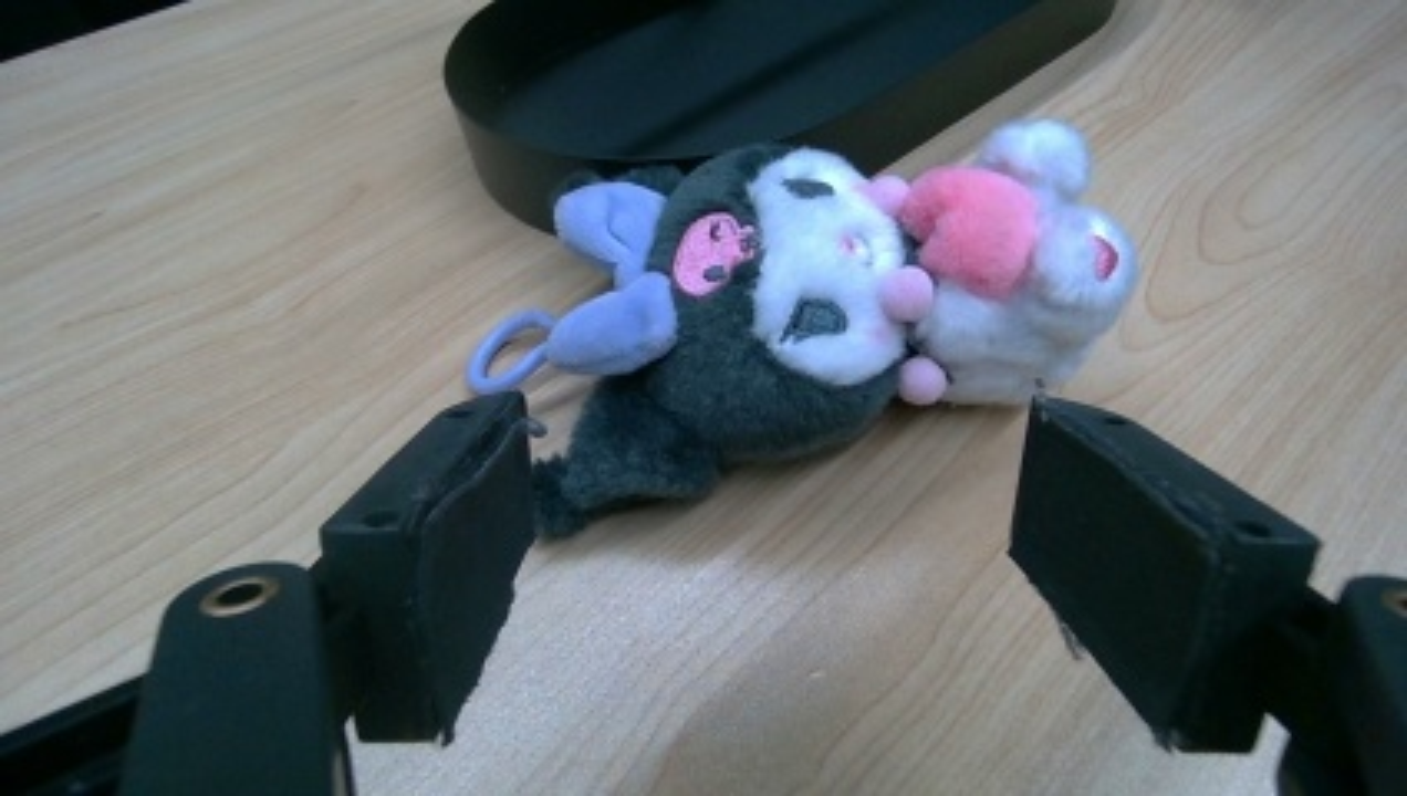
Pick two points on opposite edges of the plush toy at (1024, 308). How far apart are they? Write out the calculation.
Actual size: about 4.9 cm
Edge pixels: (966, 168), (1056, 385)
Apparent size = sqrt((1056 - 966)^2 + (385 - 168)^2) = 235 px
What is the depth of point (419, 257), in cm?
22.4
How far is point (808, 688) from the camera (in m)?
0.134
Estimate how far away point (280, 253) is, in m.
0.231
